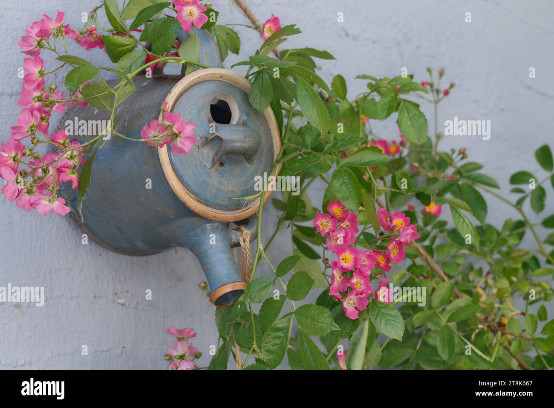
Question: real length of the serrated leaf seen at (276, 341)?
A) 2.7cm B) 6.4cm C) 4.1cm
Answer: C

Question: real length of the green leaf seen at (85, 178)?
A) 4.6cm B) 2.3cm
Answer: A

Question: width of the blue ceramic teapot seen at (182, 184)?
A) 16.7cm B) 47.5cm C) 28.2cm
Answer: A

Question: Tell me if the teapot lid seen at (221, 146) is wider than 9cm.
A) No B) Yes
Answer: B

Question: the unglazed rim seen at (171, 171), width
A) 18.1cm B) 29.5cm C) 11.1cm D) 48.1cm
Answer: C

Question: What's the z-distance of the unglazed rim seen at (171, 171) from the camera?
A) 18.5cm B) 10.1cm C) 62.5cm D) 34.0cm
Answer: C

